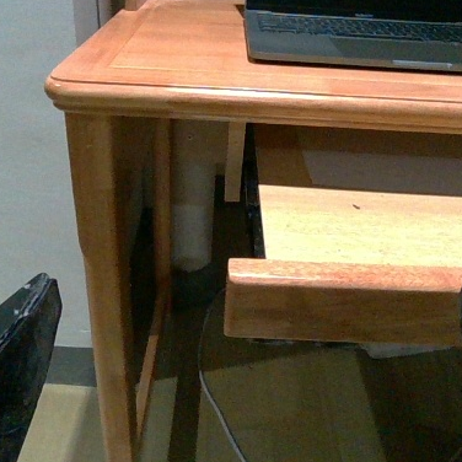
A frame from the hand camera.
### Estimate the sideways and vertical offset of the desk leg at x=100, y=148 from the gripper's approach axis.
left by 10.5 centimeters, down by 9.9 centimeters

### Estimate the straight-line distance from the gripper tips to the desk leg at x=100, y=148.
approx. 32.1 centimeters

